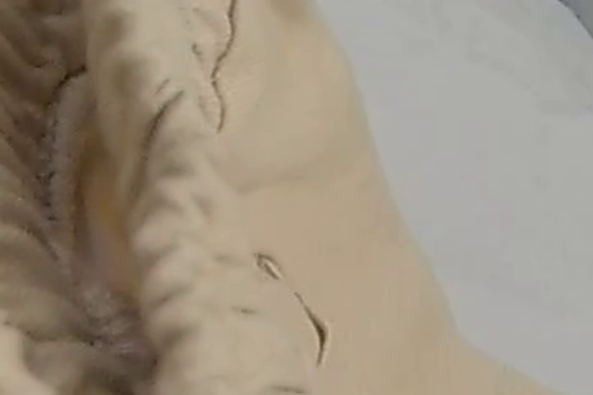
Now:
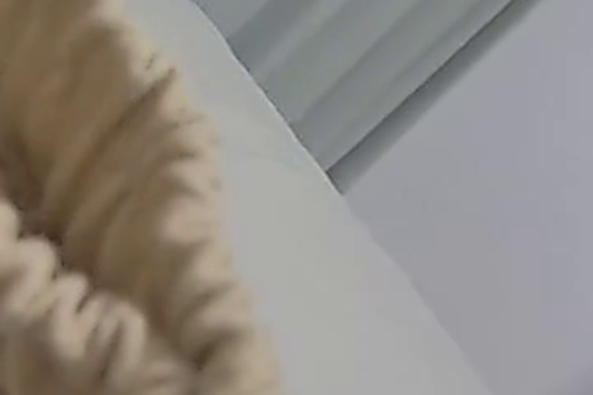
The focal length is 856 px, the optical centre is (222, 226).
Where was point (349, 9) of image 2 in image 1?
out of view
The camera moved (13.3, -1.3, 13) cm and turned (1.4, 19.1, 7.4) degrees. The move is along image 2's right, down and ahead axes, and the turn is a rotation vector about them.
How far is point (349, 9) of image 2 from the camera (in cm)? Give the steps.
In image 1: out of view, so can't triangulate
Depth ≈ 183.0 cm
